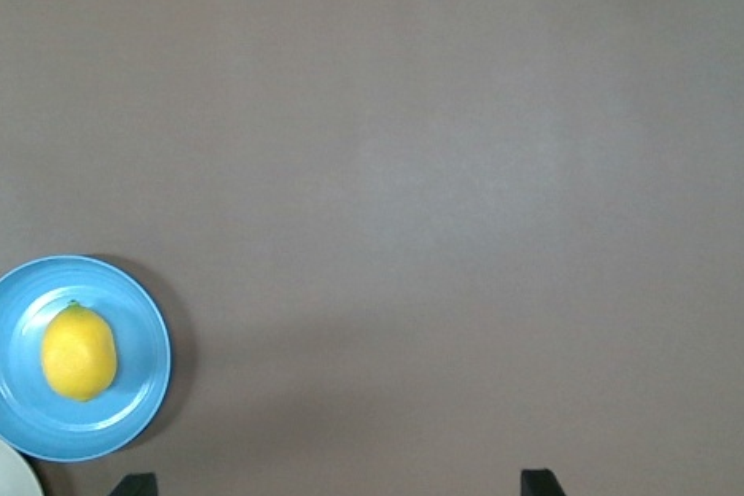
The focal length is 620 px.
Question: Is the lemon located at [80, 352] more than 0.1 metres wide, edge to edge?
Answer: No.

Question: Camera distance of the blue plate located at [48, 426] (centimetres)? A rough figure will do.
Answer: Approx. 60 centimetres.

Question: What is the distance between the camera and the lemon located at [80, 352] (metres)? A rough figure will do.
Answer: Approx. 0.55 metres.

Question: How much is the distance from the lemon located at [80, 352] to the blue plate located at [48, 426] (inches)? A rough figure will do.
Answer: Approx. 4 inches.

